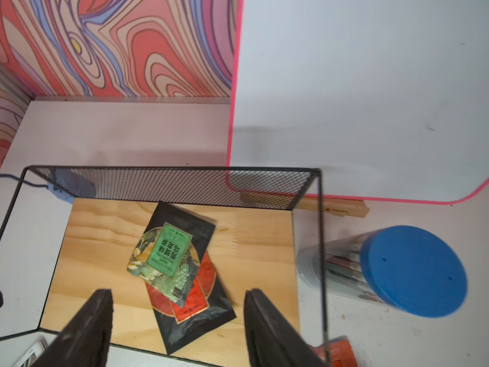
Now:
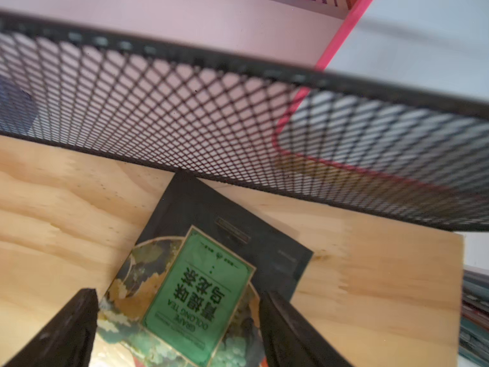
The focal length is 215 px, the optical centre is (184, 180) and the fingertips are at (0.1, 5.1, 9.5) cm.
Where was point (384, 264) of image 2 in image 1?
[253, 228]
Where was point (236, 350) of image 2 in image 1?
[185, 269]
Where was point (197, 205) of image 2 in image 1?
[167, 213]
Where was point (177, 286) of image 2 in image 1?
[159, 246]
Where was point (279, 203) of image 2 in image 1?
[203, 208]
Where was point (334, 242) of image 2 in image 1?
[229, 222]
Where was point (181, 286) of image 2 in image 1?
[161, 246]
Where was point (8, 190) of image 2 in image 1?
[94, 219]
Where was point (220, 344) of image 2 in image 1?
[178, 268]
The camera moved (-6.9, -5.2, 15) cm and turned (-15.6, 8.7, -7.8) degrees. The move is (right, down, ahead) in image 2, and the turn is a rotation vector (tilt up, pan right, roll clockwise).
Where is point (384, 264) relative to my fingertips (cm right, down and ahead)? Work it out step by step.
In image 1: (253, 228)
Lens distortion: small
With the camera's turn undone = (253, 228) rotated by (15.6, -8.7, 7.8) degrees = (214, 174)
Disparity in x = 214 - 384 = -170 px
Pixels from centre = 214 - 184 = 30 px
Depth = (focal length * move right - pixels from centre * move ahead) / disparity = (215 * (-6.9) - 30 * 15) / (-170) = (-1483.5 - 450) / (-170) = -1933.5 / (-170) = 11.4 cm
Right of the camera ~ 10.7 cm
Down from the camera ~ 4.2 cm
Offset = (right, down, depth) - fingertips = (10.7, 4.2, 11.4) - (0.1, 5.1, 9.5) = (10.6, -0.9, 1.9) cm
Between the fingers? no
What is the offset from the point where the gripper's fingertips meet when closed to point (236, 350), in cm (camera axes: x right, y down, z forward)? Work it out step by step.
In image 1: (185, 269)
Lens distortion: small
With the camera's turn undone = (185, 269) rotated by (15.6, -8.7, 7.8) degrees = (145, 204)
Disparity in y = 204 - 350 = -146 px
Pixels from centre = 204 - 180 = 24 px
Depth = (focal length * move down - pixels from centre * move ahead) / disparity = (215 * (-5.2) - 24 * 15) / (-146) = (-1118 - 360) / (-146) = -1478 / (-146) = 10.1 cm
Right of the camera ~ 2.5 cm
Down from the camera ~ 7.5 cm
Offset = (right, down, depth) - fingertips = (2.5, 7.5, 10.1) - (0.1, 5.1, 9.5) = (2.4, 2.4, 0.6) cm
Between the fingers? no
